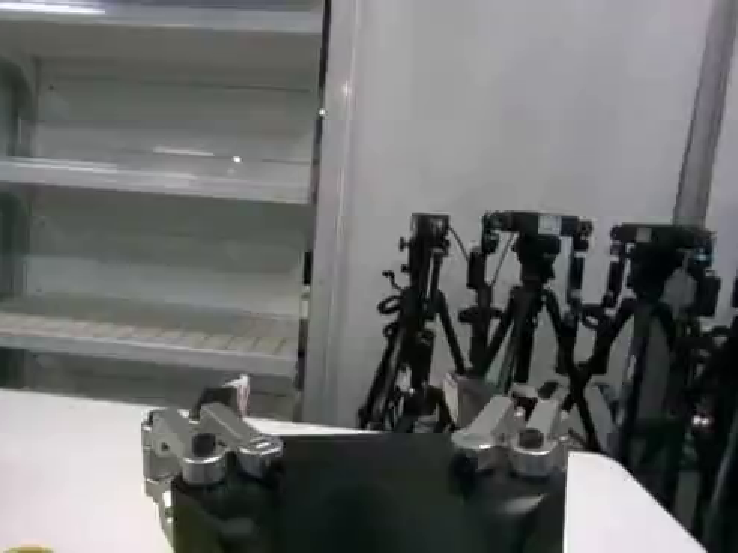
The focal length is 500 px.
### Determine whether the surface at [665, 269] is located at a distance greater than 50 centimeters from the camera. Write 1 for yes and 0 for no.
1

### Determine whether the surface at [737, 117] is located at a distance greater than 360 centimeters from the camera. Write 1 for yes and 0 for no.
0

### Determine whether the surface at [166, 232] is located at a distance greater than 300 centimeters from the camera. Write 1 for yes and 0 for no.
0

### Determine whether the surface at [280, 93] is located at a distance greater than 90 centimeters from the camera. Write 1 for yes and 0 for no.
1

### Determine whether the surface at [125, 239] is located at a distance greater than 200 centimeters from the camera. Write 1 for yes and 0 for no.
0

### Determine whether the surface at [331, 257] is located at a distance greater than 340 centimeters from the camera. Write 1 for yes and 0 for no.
0

